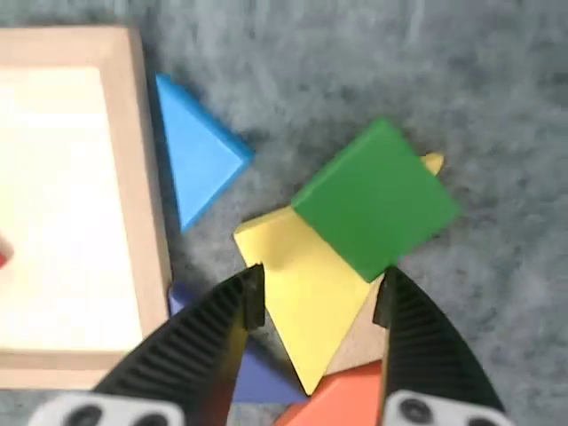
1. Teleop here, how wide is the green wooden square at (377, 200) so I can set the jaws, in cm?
approximately 3.4 cm
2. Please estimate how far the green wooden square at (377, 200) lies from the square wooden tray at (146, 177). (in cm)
approximately 6.8 cm
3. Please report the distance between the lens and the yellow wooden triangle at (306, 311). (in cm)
approximately 13.6 cm
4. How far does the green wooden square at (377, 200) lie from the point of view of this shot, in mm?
approximately 113 mm
